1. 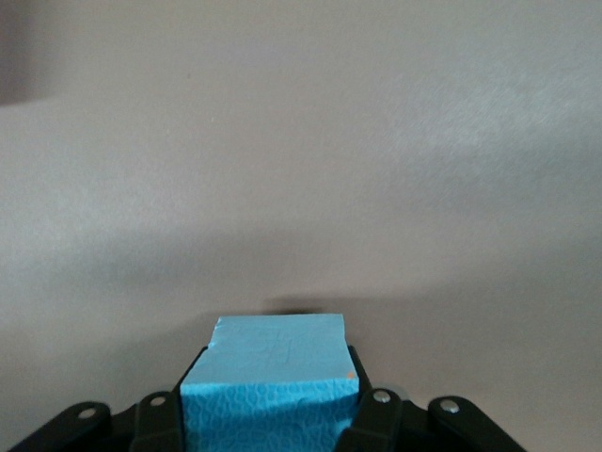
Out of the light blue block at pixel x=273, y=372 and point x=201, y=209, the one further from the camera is point x=201, y=209.
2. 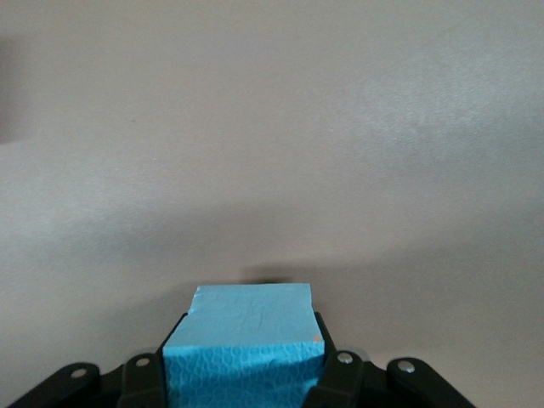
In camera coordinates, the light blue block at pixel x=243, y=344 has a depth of 11.2 centimeters.
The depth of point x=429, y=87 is 18.9 centimeters.
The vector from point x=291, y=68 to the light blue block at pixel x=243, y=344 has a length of 15.3 centimeters.
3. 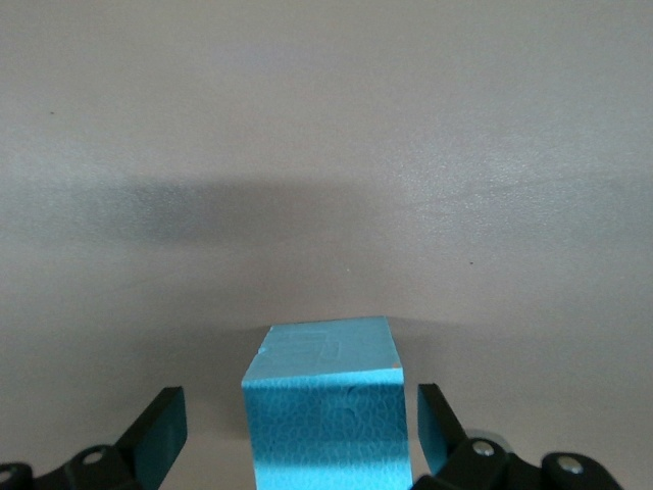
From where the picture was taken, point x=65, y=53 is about 18.9 centimeters away.
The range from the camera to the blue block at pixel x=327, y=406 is 14.3 centimeters.
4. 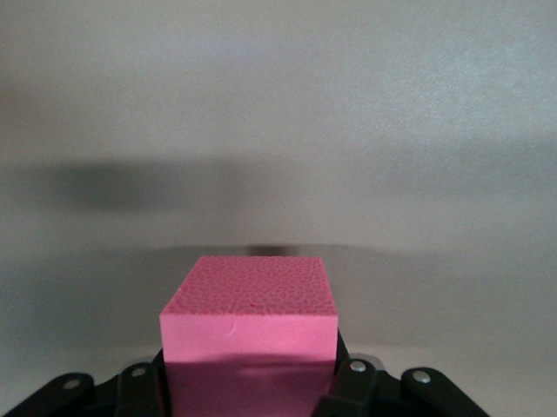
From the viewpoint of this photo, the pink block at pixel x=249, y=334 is 10.6 centimeters away.
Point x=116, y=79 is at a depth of 18.5 centimeters.
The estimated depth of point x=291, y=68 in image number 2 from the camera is 19.3 centimeters.
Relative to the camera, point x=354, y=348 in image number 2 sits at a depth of 20.2 centimeters.
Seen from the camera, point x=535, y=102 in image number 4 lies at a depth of 17.4 centimeters.
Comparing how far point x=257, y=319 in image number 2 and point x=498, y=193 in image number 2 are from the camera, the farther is point x=498, y=193 in image number 2.
